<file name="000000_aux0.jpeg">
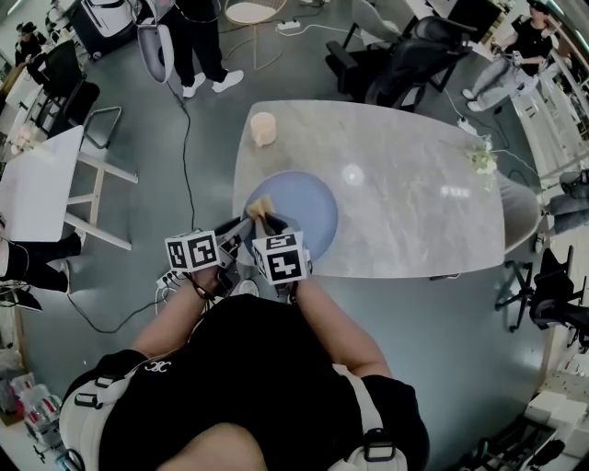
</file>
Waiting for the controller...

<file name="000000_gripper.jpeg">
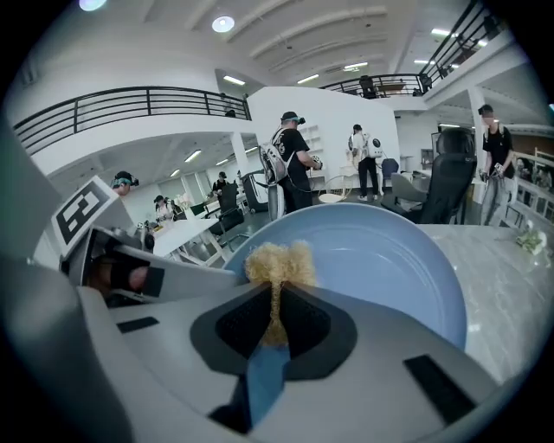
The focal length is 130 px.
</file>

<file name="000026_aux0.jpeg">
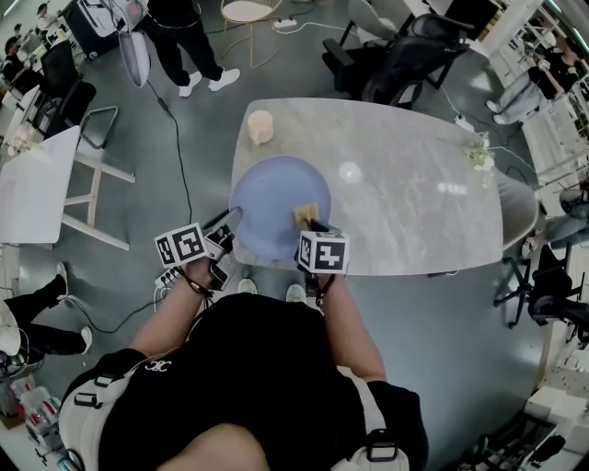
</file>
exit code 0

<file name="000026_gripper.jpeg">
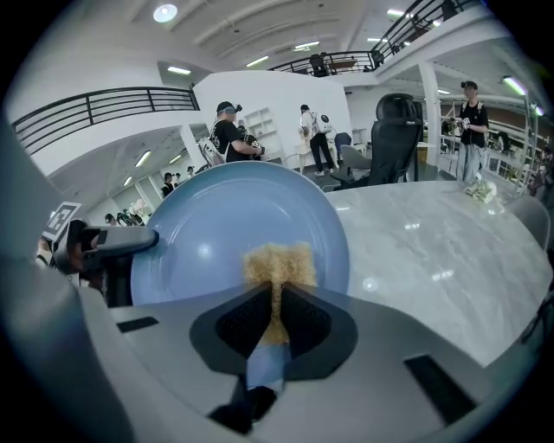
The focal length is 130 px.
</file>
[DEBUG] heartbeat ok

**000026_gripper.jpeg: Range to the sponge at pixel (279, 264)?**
Approximately 10.5 cm.

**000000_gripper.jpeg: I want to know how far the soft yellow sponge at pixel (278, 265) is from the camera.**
About 10.5 cm from the camera.

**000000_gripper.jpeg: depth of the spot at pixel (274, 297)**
The camera is 9.8 cm from the spot at pixel (274, 297).

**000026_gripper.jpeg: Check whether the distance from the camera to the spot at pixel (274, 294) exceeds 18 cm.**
no

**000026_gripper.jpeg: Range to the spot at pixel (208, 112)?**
Estimated at 291.2 cm.

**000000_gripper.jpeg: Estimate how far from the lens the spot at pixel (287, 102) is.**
Roughly 280.8 cm from the viewpoint.

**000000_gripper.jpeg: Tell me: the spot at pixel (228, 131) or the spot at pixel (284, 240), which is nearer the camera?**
Closer: the spot at pixel (284, 240)

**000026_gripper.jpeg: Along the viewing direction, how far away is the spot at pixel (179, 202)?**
Close to 17.0 cm.

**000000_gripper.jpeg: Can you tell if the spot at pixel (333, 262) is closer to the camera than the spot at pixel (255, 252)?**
no

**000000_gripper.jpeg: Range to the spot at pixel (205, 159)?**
497.1 cm, roughly.

